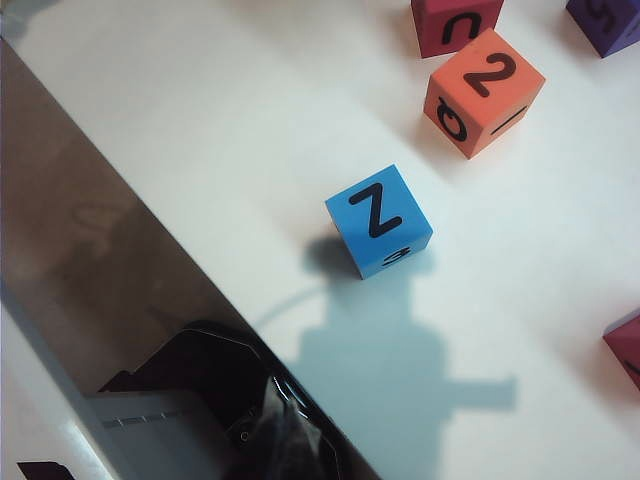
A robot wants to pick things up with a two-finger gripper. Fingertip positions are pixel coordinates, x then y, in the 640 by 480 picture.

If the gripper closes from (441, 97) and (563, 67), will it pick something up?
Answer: No

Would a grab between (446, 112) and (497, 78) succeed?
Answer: No

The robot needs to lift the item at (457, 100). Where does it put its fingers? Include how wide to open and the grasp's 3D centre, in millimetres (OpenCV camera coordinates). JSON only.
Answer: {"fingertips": [[413, 93], [517, 139]], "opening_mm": 77, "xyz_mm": [96, -85, 315]}

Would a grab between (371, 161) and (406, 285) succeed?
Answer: Yes

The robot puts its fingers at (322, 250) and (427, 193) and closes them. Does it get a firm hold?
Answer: Yes

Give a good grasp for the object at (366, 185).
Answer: [[329, 252], [425, 202]]

